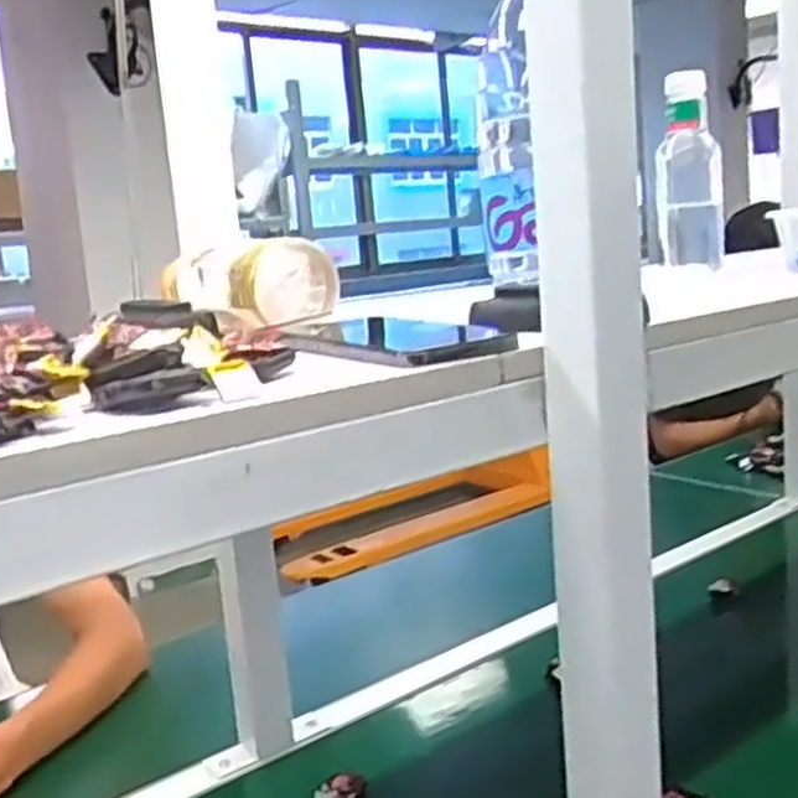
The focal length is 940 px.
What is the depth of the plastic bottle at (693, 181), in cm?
97.0
